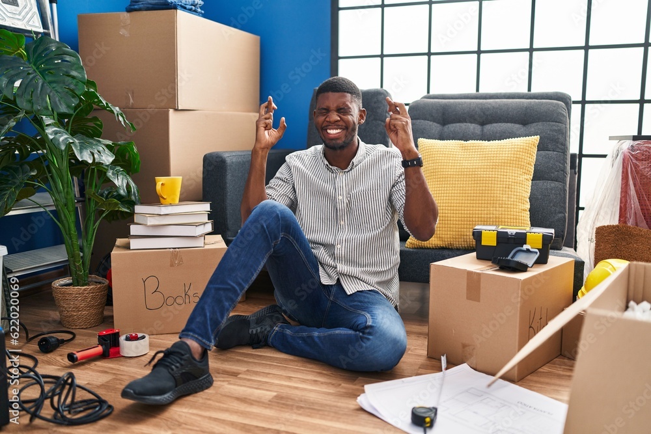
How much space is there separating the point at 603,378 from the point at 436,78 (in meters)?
2.42

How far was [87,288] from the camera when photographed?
6.88ft

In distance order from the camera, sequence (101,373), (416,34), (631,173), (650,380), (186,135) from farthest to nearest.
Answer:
(416,34)
(186,135)
(631,173)
(101,373)
(650,380)

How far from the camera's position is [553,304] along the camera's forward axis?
1739 mm

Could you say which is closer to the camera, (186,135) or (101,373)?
(101,373)

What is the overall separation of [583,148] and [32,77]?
2475 mm

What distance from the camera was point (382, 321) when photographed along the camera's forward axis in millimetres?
1601

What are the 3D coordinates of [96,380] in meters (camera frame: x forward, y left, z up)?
(1.58, 0.64, -0.46)

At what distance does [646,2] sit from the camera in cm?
263

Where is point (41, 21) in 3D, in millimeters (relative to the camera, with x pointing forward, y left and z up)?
(2469, 1243, 857)

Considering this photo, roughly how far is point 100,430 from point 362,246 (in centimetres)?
89

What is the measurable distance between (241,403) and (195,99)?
161 cm

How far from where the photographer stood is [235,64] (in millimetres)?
2971

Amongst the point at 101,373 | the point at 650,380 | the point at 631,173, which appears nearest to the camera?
the point at 650,380

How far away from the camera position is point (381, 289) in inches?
70.2

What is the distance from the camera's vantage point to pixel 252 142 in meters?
3.11

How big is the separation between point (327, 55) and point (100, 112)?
125 centimetres

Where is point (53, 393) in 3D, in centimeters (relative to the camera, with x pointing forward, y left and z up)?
(141, 68, -44)

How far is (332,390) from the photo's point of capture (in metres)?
1.54

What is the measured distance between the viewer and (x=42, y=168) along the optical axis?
2.09m

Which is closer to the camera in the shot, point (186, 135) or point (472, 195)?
point (472, 195)

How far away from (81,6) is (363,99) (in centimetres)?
149
